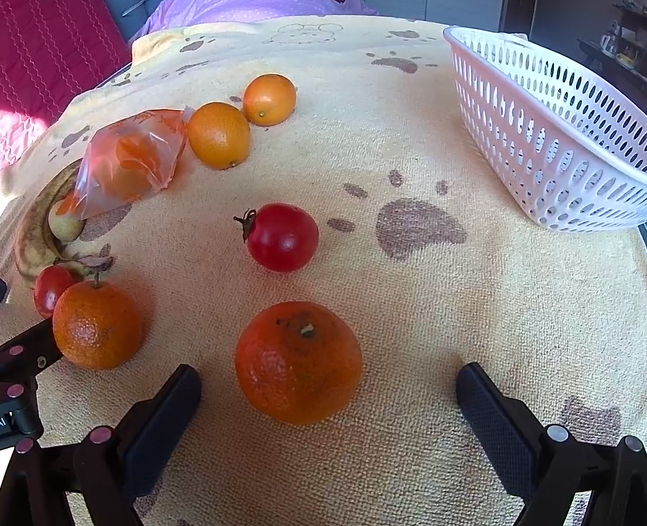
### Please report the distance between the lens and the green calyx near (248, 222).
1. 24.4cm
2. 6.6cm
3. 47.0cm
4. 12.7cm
4

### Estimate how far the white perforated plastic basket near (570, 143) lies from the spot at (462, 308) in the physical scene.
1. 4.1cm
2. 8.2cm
2

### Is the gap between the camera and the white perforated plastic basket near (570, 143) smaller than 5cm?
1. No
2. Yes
1

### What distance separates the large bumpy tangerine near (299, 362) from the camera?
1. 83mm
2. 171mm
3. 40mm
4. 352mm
1

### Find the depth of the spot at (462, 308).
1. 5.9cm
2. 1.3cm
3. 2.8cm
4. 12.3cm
4

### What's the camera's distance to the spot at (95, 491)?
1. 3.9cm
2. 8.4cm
1

